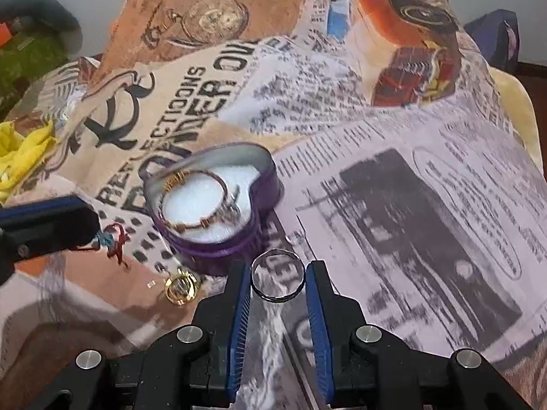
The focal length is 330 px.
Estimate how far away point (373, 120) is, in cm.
30.0
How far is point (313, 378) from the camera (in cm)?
14.8
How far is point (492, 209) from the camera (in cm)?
20.5
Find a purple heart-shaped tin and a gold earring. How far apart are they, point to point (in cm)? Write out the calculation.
Purple heart-shaped tin: pixel (254, 230), depth: about 20.1 cm
Gold earring: pixel (181, 291), depth: about 20.3 cm
Difference across the image: about 6.3 cm
Depth difference = 20.3 - 20.1 = 0.2 cm
Total distance = sqrt(difference across the image^2 + depth difference^2) = sqrt(6.3^2 + 0.2^2) = 6.3 cm
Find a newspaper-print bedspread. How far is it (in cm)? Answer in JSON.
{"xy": [417, 179], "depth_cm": 23.5}
